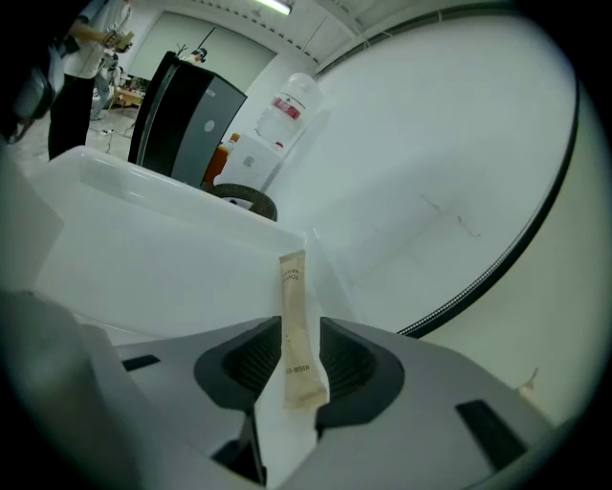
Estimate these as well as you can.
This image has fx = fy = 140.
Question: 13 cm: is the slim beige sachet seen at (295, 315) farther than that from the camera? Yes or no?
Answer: yes

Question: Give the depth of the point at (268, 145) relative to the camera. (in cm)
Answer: 78.2 cm

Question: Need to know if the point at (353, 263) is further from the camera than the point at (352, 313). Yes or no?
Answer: yes

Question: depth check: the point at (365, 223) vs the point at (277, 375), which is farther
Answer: the point at (365, 223)

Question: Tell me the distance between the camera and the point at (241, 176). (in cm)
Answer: 83.7 cm

